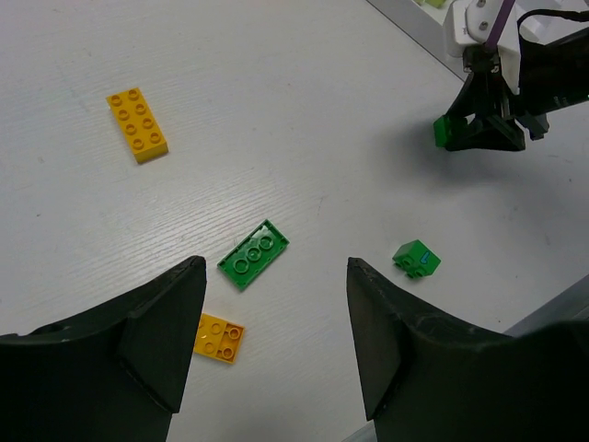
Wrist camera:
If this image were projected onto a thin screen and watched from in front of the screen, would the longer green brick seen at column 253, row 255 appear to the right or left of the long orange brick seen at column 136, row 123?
Right
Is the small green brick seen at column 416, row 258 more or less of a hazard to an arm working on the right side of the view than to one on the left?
More
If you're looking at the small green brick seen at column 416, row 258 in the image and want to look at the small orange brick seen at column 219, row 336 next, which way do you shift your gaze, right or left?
Left
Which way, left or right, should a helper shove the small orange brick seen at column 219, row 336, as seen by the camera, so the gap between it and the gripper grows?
Left
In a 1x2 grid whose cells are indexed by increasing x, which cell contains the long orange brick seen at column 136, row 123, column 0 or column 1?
Column 0
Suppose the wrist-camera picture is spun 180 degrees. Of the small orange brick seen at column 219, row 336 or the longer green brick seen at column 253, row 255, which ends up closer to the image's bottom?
The longer green brick
